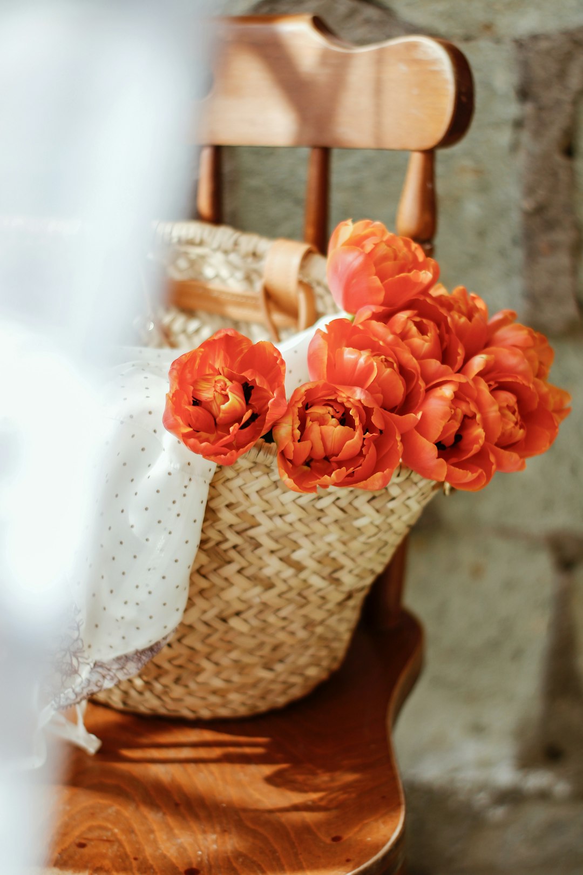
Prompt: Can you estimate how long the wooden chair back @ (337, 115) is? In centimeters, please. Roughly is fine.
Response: 46 cm

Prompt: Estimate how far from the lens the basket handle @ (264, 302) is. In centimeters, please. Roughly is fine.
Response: 80 cm

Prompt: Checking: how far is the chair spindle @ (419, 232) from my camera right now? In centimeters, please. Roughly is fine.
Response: 82 cm

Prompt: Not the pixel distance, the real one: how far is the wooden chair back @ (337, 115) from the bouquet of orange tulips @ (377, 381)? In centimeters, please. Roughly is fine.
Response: 33 cm

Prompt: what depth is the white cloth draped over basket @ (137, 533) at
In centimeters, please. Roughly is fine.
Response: 67 cm

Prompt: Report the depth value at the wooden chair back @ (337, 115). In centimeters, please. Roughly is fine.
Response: 86 cm

